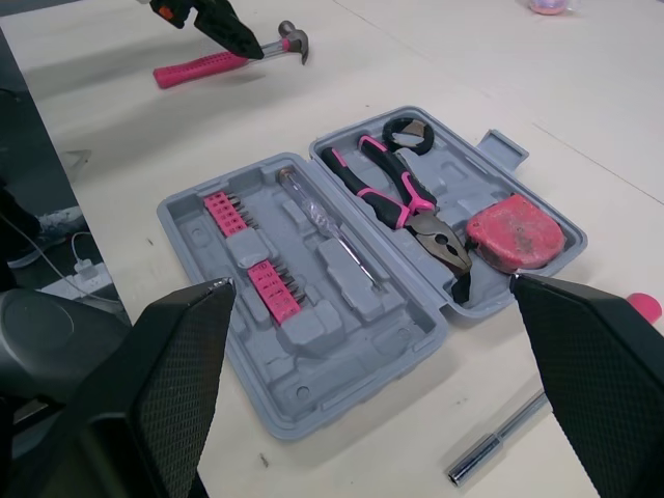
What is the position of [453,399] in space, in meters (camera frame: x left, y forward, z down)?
(-0.070, 0.234, 0.087)

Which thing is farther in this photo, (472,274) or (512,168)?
(512,168)

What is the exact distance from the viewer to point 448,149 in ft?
1.172

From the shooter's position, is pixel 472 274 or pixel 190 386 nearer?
pixel 190 386

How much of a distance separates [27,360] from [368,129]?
335 mm

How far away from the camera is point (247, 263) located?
271 mm

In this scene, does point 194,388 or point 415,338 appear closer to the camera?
point 194,388

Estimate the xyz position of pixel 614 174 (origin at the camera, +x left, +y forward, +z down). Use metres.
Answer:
(-0.249, 0.358, -0.065)

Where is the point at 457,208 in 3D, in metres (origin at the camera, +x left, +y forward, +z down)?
(-0.094, 0.310, -0.030)

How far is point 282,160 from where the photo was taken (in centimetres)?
33.6

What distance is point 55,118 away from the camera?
1.335 feet

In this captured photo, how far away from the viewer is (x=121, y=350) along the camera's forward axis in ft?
0.216

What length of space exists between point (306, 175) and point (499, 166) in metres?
0.154

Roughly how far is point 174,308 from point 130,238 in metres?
0.265

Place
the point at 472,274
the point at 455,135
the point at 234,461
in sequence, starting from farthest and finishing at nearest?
1. the point at 455,135
2. the point at 472,274
3. the point at 234,461

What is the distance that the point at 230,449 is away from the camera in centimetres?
21.8

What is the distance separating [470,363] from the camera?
24.8 centimetres

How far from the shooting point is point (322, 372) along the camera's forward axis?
0.769ft

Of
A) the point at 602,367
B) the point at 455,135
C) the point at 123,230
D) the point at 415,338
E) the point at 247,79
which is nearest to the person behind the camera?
the point at 602,367

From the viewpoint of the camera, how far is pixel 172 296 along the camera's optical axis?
82 millimetres

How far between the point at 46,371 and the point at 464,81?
49.0cm

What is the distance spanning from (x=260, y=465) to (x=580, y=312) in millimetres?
192

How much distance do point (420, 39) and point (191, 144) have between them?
1.077 feet
